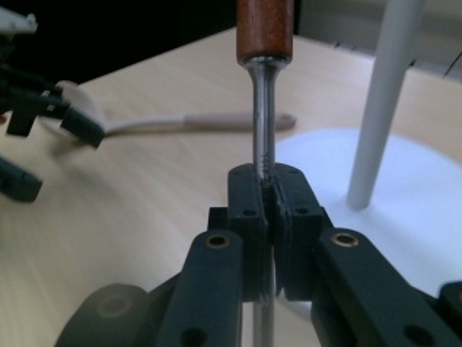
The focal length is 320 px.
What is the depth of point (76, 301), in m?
0.225
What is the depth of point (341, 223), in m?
0.242
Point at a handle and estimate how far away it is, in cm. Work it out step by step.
Pixel: (264, 13)
Edges: (236, 30), (292, 30)
Size in pixels = 292 - 236 = 56 px
Actual size ≈ 1.8 cm
Distance from the camera = focal length · actual size / size in pixels = 320 · 1.8 / 56 = 10.3 cm
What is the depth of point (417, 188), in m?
0.260
